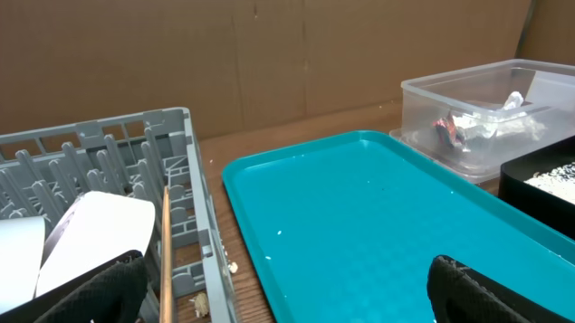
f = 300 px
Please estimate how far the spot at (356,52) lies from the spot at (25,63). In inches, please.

About 23.6 inches

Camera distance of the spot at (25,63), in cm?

About 45.6 centimetres

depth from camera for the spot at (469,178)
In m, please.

About 0.414 metres

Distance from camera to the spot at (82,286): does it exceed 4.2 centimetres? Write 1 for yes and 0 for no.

1

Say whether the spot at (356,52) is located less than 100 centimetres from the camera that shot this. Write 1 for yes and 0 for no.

1

